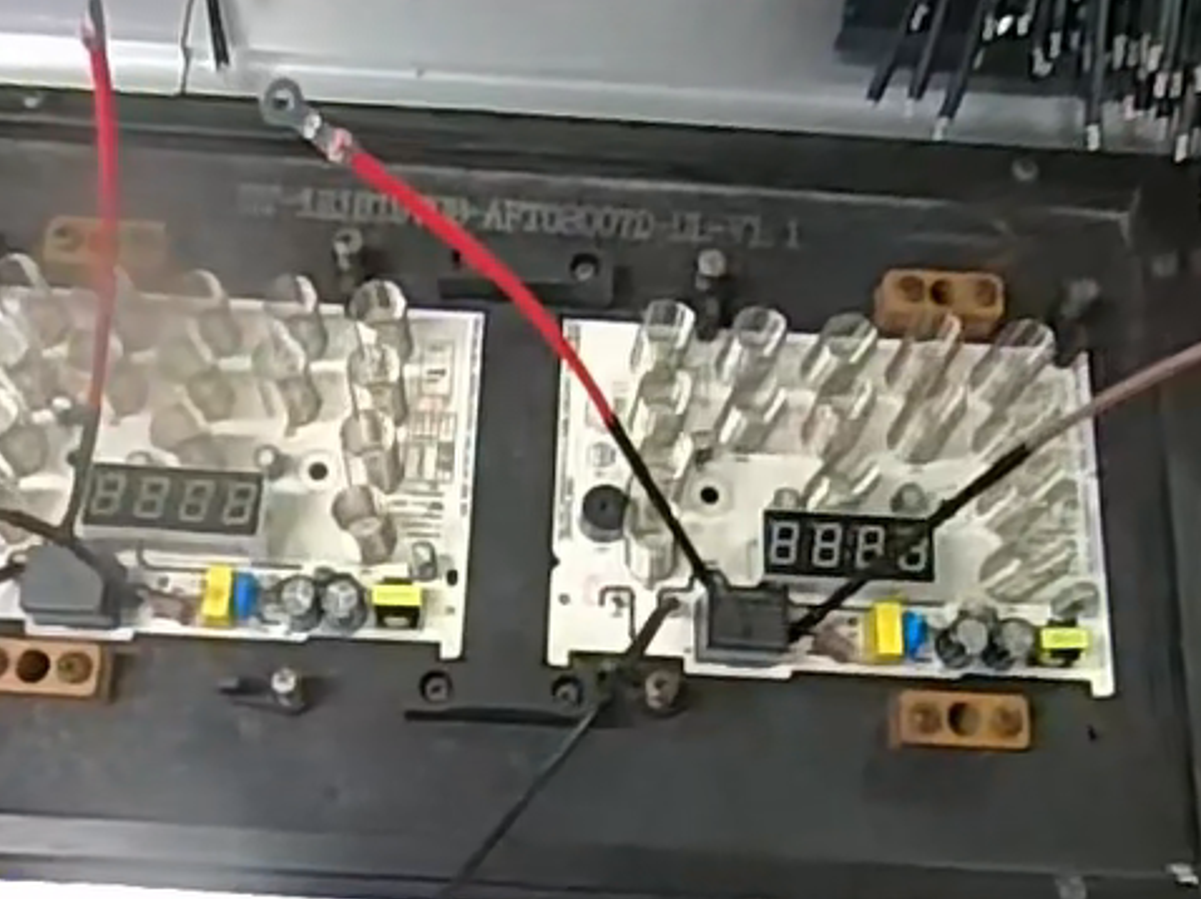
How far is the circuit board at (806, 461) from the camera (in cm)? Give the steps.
Endpoints: (552, 486), (1099, 518)
True span: about 13.3 cm
Apparent span = sqrt((1099 - 552)^2 + (518 - 486)^2) = 548 px
Focal length: about 1400 px
Distance = focal length * true span / apparent span = 1400 * 13.3 / 548 = 34.0 cm
